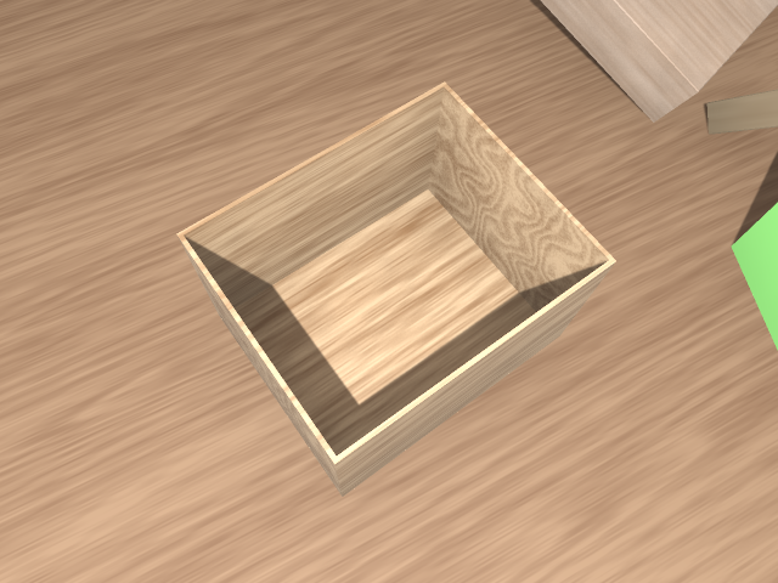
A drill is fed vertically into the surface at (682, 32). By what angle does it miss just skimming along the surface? Approx. 72°.
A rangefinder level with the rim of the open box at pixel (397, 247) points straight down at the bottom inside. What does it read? Approx. 7 cm.
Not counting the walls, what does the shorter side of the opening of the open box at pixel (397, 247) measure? Approx. 9 cm.
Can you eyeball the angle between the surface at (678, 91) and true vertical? Approx. 0°.
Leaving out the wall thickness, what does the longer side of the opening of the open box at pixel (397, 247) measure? Approx. 12 cm.
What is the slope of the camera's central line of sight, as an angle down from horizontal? Approx. 66°.
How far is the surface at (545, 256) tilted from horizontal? Approx. 90°.
